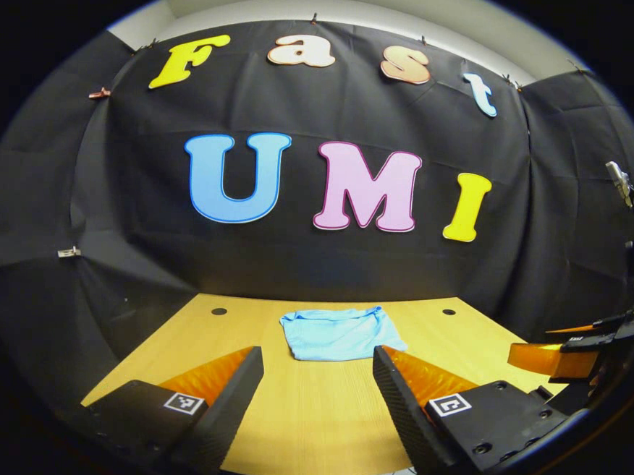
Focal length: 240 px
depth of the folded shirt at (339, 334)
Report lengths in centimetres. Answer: 63 centimetres
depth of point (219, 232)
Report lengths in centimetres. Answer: 71 centimetres
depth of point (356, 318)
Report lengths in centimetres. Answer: 73 centimetres
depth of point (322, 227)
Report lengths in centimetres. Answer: 73 centimetres
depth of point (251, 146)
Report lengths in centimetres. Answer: 65 centimetres
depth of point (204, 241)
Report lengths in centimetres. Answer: 72 centimetres
